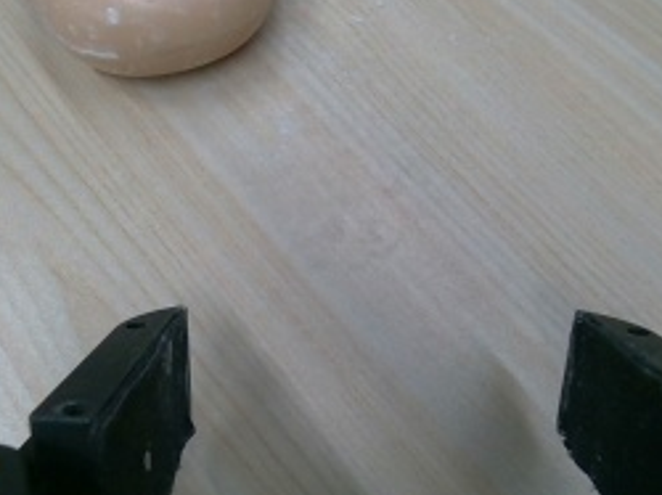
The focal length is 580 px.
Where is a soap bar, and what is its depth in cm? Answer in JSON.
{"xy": [144, 30], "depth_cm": 11.6}
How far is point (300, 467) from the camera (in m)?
0.113
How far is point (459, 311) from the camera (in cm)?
12.0
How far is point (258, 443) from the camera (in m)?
0.114
